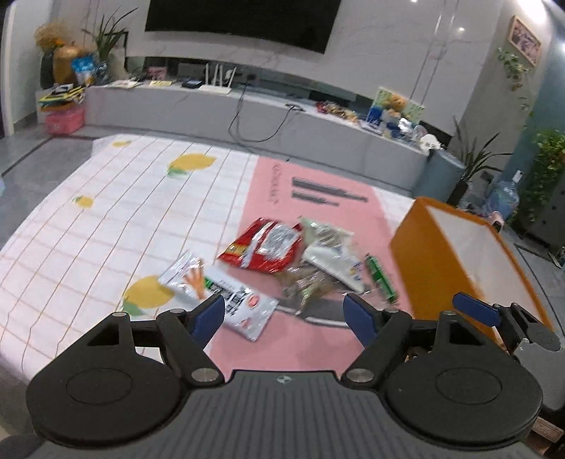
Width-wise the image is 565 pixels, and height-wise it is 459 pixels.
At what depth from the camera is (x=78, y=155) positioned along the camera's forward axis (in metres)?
1.102

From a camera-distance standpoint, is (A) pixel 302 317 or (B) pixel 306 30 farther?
(B) pixel 306 30

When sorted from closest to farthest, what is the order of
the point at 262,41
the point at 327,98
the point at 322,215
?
the point at 322,215 < the point at 262,41 < the point at 327,98

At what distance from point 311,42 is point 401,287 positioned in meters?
1.495

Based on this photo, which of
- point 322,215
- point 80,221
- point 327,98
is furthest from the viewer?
point 327,98

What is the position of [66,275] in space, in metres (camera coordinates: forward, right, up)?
(0.252, -0.281, -0.049)

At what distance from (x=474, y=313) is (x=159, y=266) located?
359 millimetres

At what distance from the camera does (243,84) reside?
1.498m

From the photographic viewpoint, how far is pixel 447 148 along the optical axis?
1727 mm

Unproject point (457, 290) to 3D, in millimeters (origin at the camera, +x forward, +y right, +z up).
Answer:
(281, 218, -68)

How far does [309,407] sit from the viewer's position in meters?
0.051

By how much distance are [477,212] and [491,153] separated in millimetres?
544

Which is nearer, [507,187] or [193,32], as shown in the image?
[193,32]

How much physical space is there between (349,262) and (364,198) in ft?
0.870

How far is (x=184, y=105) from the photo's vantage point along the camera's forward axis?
1348 mm

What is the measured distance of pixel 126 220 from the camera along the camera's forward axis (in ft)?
1.147

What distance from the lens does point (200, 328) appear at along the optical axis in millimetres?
107

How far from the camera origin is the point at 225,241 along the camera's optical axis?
1.227 ft

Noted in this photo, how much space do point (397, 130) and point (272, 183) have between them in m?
1.389

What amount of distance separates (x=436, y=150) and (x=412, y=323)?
1726 millimetres

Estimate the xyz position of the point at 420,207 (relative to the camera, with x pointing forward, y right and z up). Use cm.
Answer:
(38.7, 21.9, 4.9)

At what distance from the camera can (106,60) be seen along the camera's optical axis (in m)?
1.175

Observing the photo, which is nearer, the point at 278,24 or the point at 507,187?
the point at 278,24
